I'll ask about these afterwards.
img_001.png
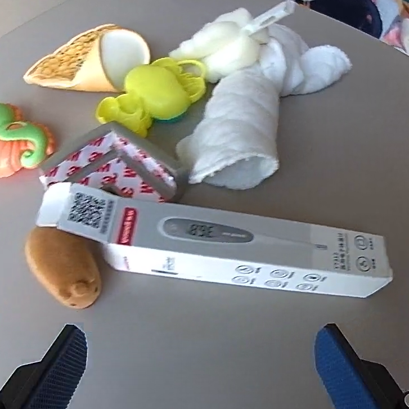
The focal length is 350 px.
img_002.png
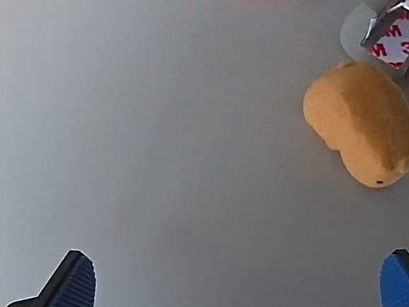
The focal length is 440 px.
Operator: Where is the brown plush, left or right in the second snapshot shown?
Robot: Right
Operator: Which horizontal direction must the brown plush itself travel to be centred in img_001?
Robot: Right
